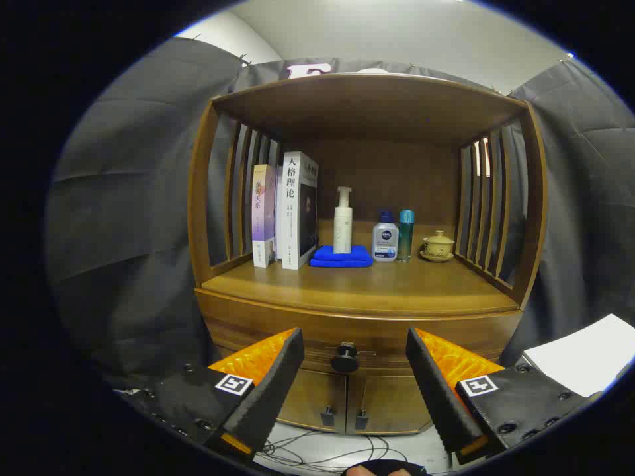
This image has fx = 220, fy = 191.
**Estimate how far from the lens the white pump bottle at (342, 221) is. I need it in m.**
0.492 m

**Depth reading at the blue-capped bottle at (385, 238) in m?**
0.466 m

**Is the point at (198, 315) nearer the camera than the folded blue cloth at (341, 256) is? Yes or no?**
no

**Depth of the saucer at (436, 258) from the viewer in m?**
0.451 m

**From the camera's point of view, is the point at (409, 237) more than 0.8 m away? Yes or no?**
no

